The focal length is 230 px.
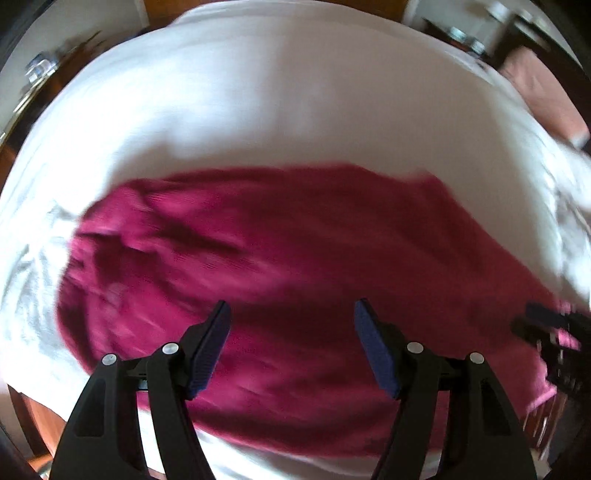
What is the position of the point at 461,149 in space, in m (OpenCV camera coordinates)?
(0.251, -0.144, 0.252)

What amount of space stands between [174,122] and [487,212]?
0.444 m

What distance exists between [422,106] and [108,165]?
475 mm

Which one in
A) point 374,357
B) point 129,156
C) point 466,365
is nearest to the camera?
point 466,365

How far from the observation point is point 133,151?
9.30 inches

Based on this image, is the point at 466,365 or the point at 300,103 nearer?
the point at 466,365

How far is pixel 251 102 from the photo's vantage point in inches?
9.51

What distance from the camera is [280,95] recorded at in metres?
0.244

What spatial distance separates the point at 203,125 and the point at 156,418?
28.8 cm

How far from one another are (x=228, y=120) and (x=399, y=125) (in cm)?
22.1

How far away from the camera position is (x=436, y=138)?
0.252 meters

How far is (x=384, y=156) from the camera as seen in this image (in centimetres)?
24.7

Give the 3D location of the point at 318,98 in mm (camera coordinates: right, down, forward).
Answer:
(31, -187, 248)

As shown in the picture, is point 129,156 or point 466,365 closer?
point 466,365

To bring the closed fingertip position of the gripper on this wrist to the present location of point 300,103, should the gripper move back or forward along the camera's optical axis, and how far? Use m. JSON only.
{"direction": "forward", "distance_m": 0.116}

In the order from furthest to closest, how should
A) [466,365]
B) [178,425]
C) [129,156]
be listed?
[129,156], [466,365], [178,425]

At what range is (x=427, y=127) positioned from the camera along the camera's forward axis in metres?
0.255

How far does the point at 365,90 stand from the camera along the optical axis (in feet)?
0.820

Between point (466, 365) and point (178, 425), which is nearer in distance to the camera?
point (178, 425)

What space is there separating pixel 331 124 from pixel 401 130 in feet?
0.320

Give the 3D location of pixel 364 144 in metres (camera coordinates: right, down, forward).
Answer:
(0.086, -0.122, 0.248)

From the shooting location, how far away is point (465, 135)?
26.0 cm

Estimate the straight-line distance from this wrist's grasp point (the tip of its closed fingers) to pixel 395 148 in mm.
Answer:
233

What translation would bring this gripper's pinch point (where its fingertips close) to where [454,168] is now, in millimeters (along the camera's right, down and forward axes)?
(222, -141, 114)

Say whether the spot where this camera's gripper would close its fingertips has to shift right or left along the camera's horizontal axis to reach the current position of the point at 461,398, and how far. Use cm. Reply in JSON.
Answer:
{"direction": "right", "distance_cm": 6.3}

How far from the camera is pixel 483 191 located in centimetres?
24.0

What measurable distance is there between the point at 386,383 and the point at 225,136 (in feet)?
0.897
